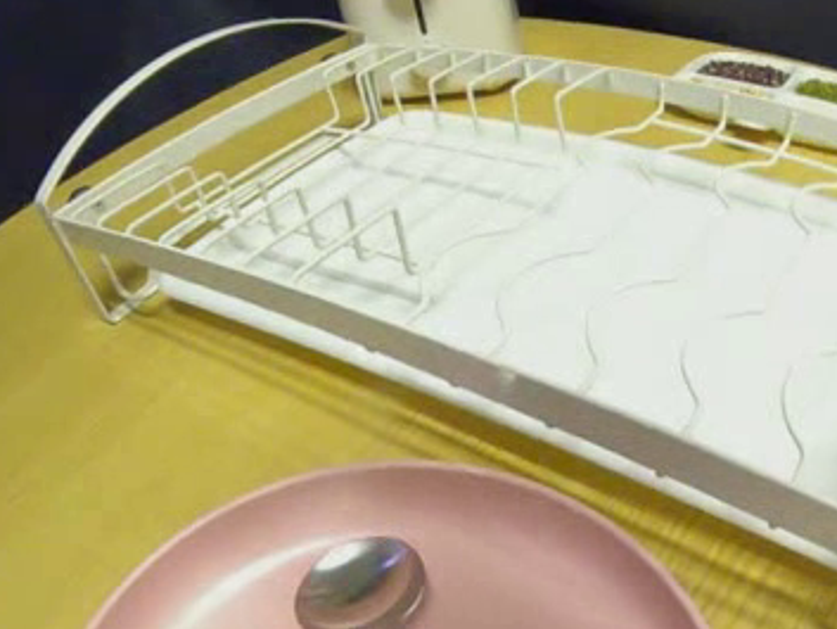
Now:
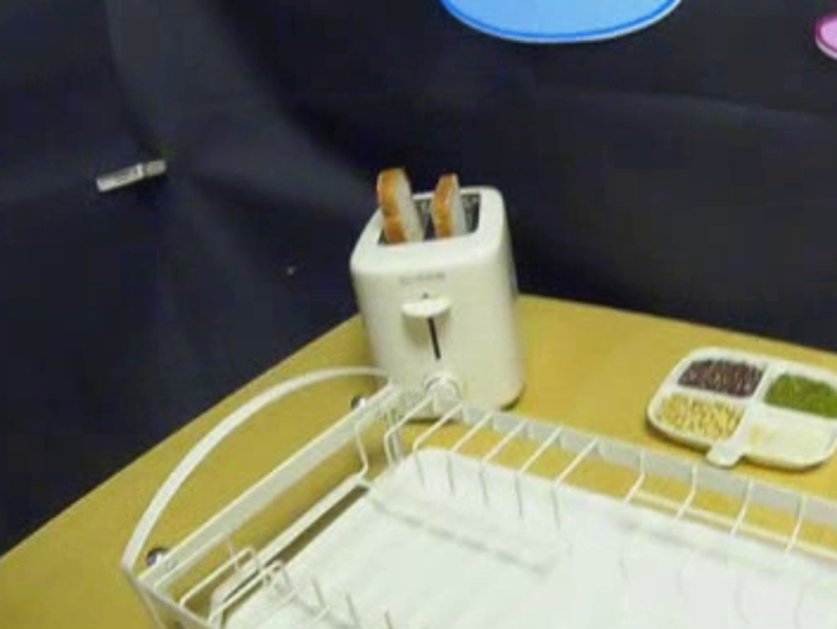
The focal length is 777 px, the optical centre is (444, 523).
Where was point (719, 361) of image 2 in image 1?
[742, 63]
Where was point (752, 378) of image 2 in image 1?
[779, 77]
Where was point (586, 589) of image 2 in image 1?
[603, 231]
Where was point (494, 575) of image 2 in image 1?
[491, 221]
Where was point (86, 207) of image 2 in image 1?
out of view
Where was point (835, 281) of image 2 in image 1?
out of view
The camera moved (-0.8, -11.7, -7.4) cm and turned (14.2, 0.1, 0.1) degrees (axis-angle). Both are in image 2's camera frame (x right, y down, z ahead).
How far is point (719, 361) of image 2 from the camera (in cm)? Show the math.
Same point in image 1: (742, 63)
Lens distortion: too large to triangulate
Depth ≈ 66.4 cm
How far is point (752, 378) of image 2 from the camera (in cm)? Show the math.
Same point in image 1: (779, 77)
Lens distortion: too large to triangulate
Depth ≈ 63.1 cm
